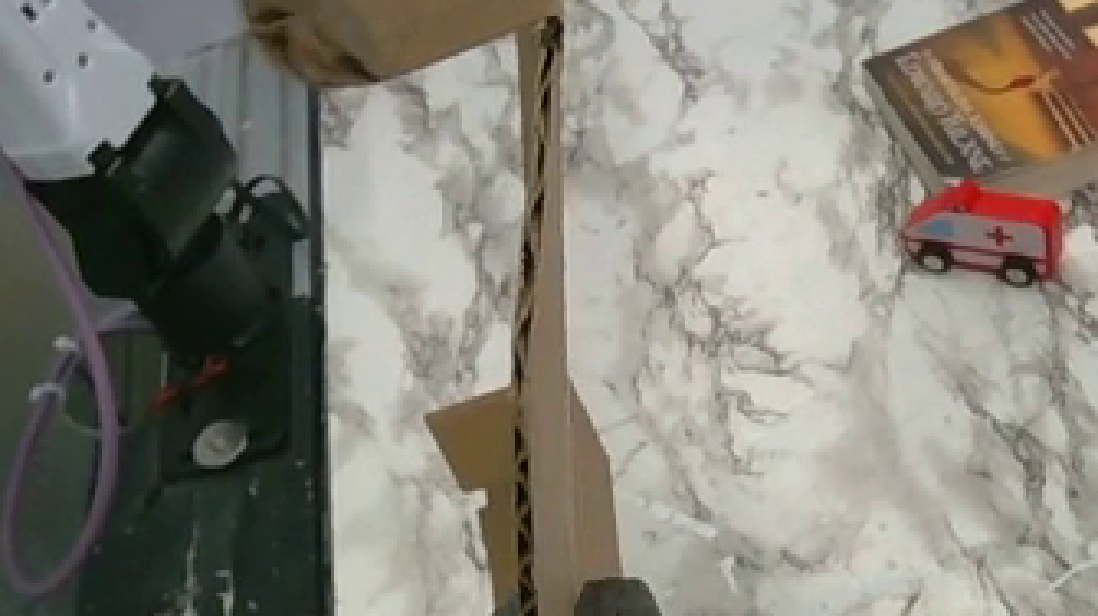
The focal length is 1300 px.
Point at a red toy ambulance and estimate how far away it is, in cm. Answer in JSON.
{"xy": [968, 224], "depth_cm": 56.6}
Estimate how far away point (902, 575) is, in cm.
51.0
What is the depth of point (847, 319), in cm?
59.5
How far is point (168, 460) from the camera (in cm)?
65.8
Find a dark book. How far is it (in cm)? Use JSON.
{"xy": [1083, 83], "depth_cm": 61.6}
